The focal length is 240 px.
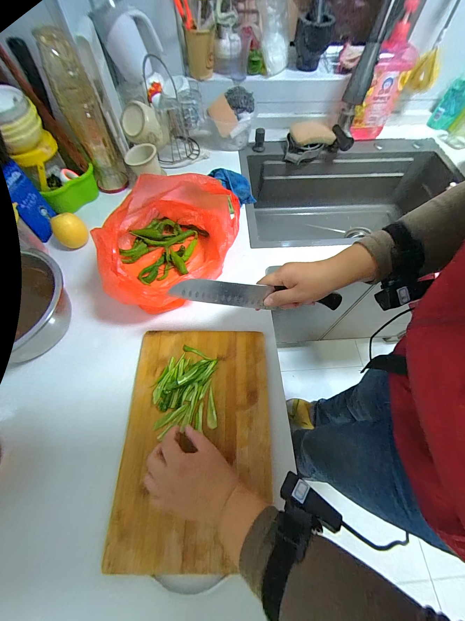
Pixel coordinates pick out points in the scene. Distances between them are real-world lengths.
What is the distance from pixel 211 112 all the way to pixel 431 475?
34.97 inches

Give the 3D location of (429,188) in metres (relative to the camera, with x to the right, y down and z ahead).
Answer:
(0.720, -0.445, 0.858)

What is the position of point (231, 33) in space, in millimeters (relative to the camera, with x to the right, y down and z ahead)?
(-3, -716, 609)

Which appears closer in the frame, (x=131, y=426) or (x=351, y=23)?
(x=131, y=426)

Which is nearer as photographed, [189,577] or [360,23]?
[189,577]

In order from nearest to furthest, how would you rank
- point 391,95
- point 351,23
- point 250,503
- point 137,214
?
point 250,503, point 137,214, point 391,95, point 351,23

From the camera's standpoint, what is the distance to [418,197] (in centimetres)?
88.9

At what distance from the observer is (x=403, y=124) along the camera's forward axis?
2.746 feet

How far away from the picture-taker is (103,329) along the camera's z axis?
0.463 meters

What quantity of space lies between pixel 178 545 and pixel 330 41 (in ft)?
4.406

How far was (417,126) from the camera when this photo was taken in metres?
0.851

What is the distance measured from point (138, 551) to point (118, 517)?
4.8cm

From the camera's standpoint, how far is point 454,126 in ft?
2.588

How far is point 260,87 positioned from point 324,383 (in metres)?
1.193

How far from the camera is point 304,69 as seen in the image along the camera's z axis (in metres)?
0.725

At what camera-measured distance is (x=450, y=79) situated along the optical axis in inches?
29.15

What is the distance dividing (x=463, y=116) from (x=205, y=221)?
37.11 inches

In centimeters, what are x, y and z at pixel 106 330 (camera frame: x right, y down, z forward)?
(-24.9, 4.0, 46.4)

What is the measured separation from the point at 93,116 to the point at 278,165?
0.530 metres

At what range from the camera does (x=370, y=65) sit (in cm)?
47.2

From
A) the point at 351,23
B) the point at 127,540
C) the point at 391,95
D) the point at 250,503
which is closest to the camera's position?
the point at 250,503

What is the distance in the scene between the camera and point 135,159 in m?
0.569

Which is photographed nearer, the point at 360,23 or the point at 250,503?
the point at 250,503
